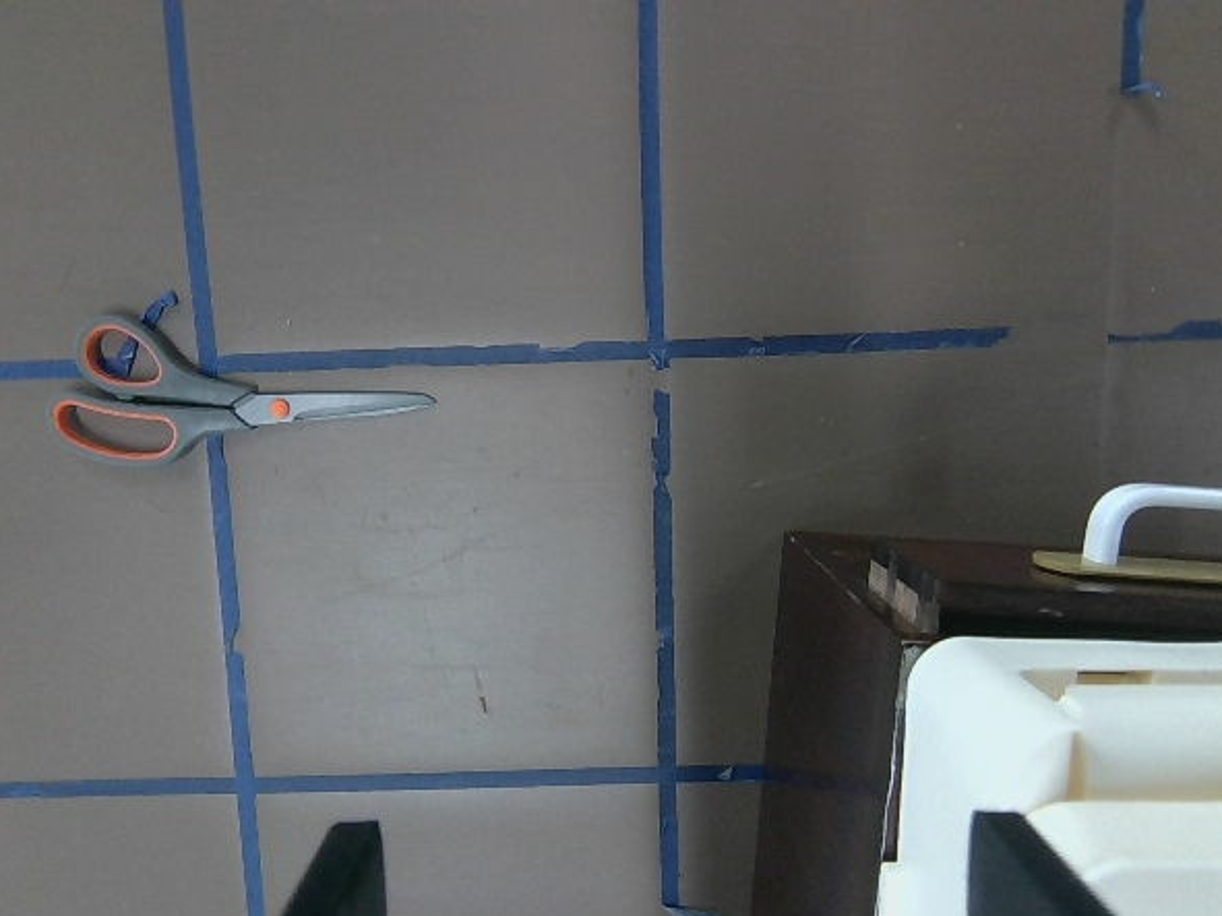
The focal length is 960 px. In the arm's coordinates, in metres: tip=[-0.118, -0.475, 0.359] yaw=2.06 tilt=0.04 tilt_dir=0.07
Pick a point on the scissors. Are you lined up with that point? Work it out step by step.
Scissors: at (145, 418)
Going straight down, the gripper lands at: (628, 510)
Offset right in the image ~ -0.259 m
Offset up in the image ~ 0.053 m
Image right, in the arm's axes = (cos(yaw), sin(yaw)) = (cos(2.06), sin(2.06)) = (-0.470, 0.883)
Image up, in the arm's axes = (-sin(yaw), cos(yaw)) = (-0.883, -0.470)
Move = offset right * image right + offset up * image up = -0.259 * (-0.470, 0.883) + 0.053 * (-0.883, -0.470) = (0.075, -0.254) m
New position = tip + move = (-0.118, -0.475) + (0.075, -0.254) = (-0.043, -0.729) m
Distance to move = sqrt(0.075**2 + (-0.254)**2) = 0.265 m
Lined up (within 0.02 m)? 0.265 >= 0.02, so no
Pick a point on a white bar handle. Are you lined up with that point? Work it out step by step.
White bar handle: at (1111, 515)
Going straight down, the gripper lands at: (628, 510)
Offset right in the image ~ 0.177 m
Offset up in the image ~ 0.021 m
Image right, in the arm's axes = (cos(yaw), sin(yaw)) = (cos(2.06), sin(2.06)) = (-0.470, 0.883)
Image up, in the arm's axes = (-sin(yaw), cos(yaw)) = (-0.883, -0.470)
Move = offset right * image right + offset up * image up = 0.177 * (-0.470, 0.883) + 0.021 * (-0.883, -0.470) = (-0.102, 0.146) m
New position = tip + move = (-0.118, -0.475) + (-0.102, 0.146) = (-0.220, -0.329) m
Distance to move = sqrt((-0.102)**2 + 0.146**2) = 0.178 m
Lined up (within 0.02 m)? 0.178 >= 0.02, so no
